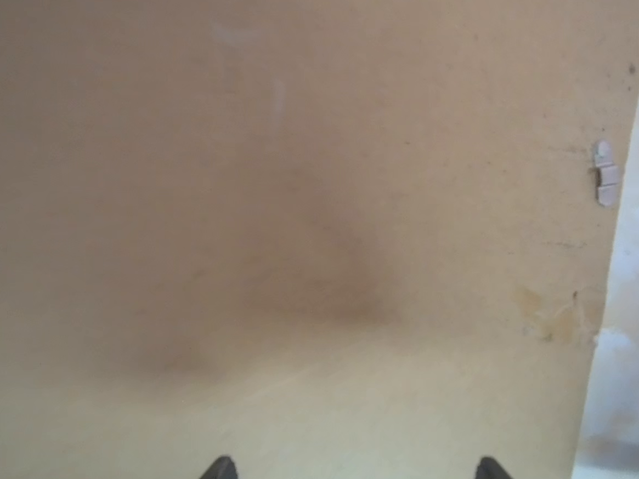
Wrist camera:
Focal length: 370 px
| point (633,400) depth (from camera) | 0.144 m |
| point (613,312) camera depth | 0.141 m |
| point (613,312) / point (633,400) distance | 0.040 m |
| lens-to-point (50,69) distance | 0.119 m |
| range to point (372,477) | 0.133 m |
